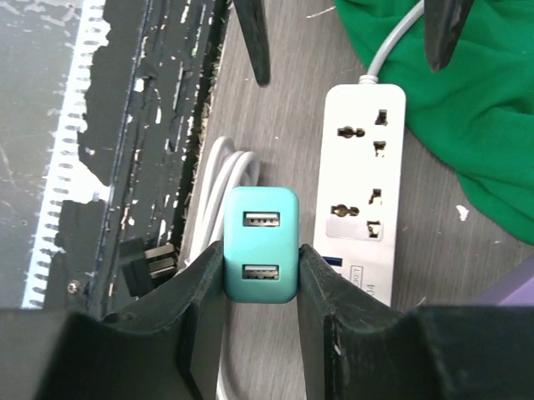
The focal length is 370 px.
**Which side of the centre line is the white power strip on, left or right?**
Right

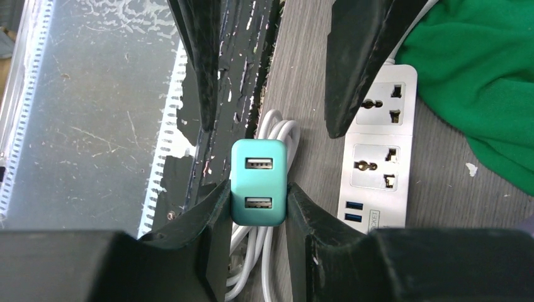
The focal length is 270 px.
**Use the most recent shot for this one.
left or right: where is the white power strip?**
Right

